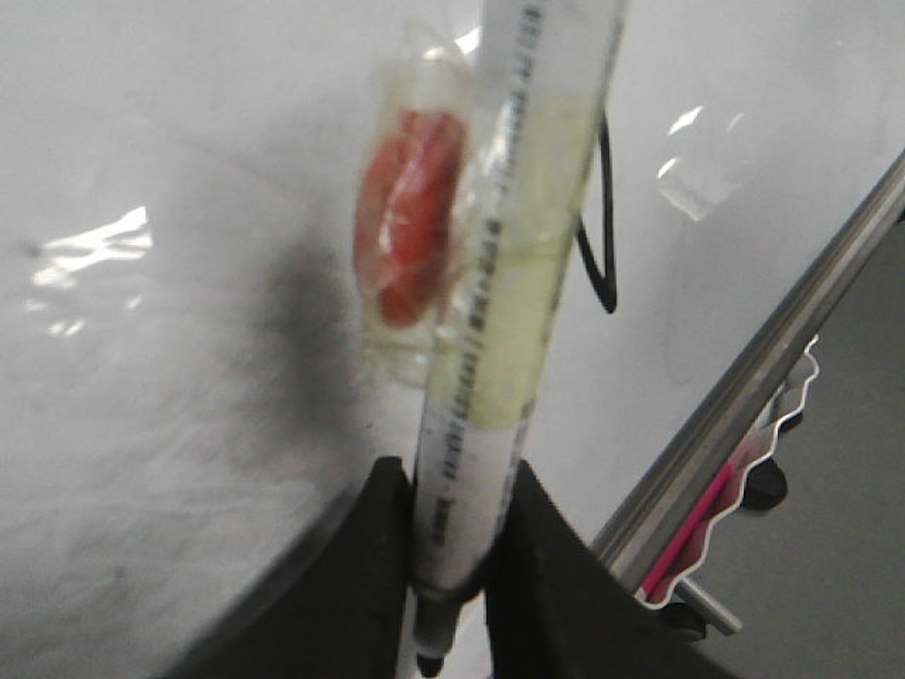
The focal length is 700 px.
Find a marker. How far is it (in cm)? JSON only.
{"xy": [547, 50], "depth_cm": 6.8}
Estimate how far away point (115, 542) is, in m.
0.102
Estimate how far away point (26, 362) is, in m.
0.093
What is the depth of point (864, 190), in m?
0.283
